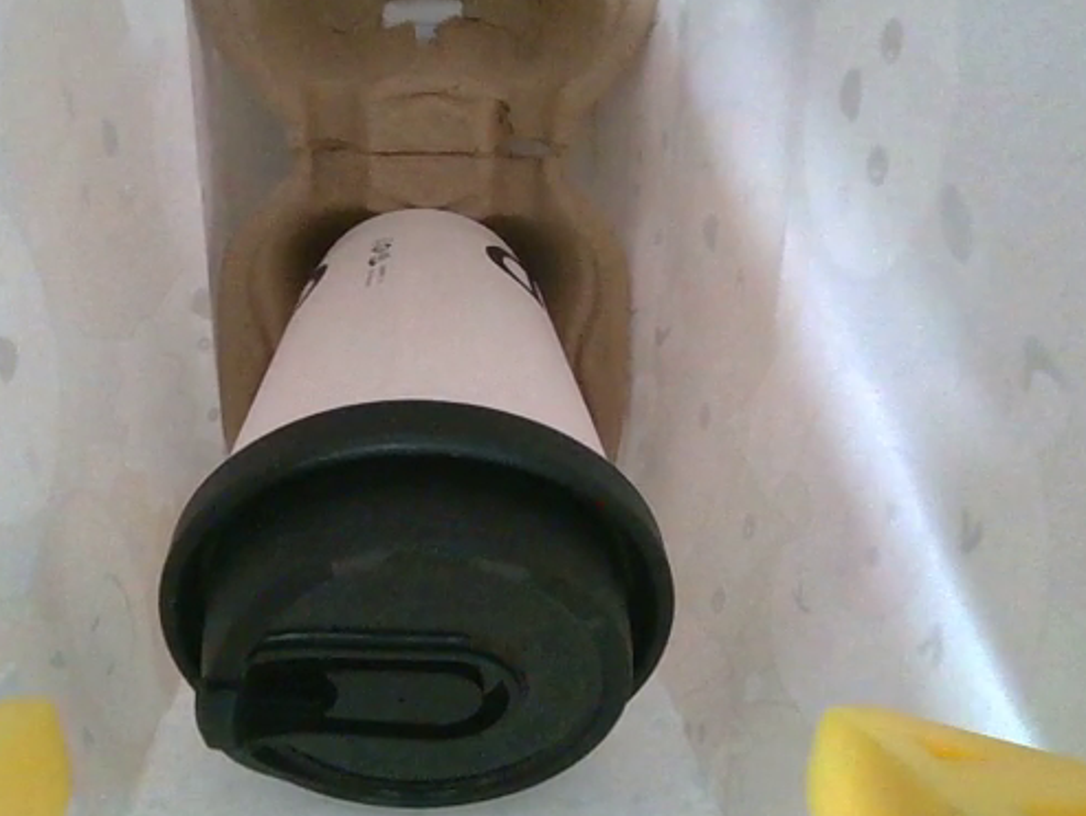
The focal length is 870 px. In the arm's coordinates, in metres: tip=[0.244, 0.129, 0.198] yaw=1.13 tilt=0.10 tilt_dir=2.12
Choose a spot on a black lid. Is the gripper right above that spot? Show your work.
Black lid: pixel (390, 603)
Where the gripper would land: (425, 578)
Error right in the picture: about -0.005 m
Error up in the picture: about -0.006 m
Picture right, in the arm's axes = (cos(yaw), sin(yaw)) = (cos(1.13), sin(1.13)) = (0.427, 0.904)
Picture up, in the arm's axes = (-sin(yaw), cos(yaw)) = (-0.904, 0.427)
Move = error right * picture right + error up * picture up = -0.005 * (0.427, 0.904) + (-0.006) * (-0.904, 0.427) = (0.003, -0.007) m
New position = tip + move = (0.244, 0.129) + (0.003, -0.007) = (0.247, 0.122) m
Length of the move = sqrt(0.003^2 + (-0.007)^2) = 0.008 m
Lined up (within 0.02 m)? 0.008 < 0.02, so yes
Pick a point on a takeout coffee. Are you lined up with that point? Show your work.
Takeout coffee: pixel (414, 337)
Where the gripper would land: (425, 578)
Error right in the picture: about 0.000 m
Error up in the picture: about 0.025 m
Picture right, in the arm's axes = (cos(yaw), sin(yaw)) = (cos(1.13), sin(1.13)) = (0.427, 0.904)
Picture up, in the arm's axes = (-sin(yaw), cos(yaw)) = (-0.904, 0.427)
Move = error right * picture right + error up * picture up = 0.000 * (0.427, 0.904) + 0.025 * (-0.904, 0.427) = (-0.023, 0.011) m
New position = tip + move = (0.244, 0.129) + (-0.023, 0.011) = (0.221, 0.140) m
Length of the move = sqrt((-0.023)^2 + 0.011^2) = 0.025 m
Lined up (within 0.02 m)? 0.025 >= 0.02, so no
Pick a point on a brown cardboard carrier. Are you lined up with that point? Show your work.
Brown cardboard carrier: pixel (416, 84)
Where the gripper would land: (425, 578)
Error right in the picture: about 0.003 m
Error up in the picture: about 0.070 m
Picture right, in the arm's axes = (cos(yaw), sin(yaw)) = (cos(1.13), sin(1.13)) = (0.427, 0.904)
Picture up, in the arm's axes = (-sin(yaw), cos(yaw)) = (-0.904, 0.427)
Move = error right * picture right + error up * picture up = 0.003 * (0.427, 0.904) + 0.070 * (-0.904, 0.427) = (-0.062, 0.033) m
New position = tip + move = (0.244, 0.129) + (-0.062, 0.033) = (0.182, 0.162) m
Length of the move = sqrt((-0.062)^2 + 0.033^2) = 0.070 m
Lined up (within 0.02 m)? 0.070 >= 0.02, so no
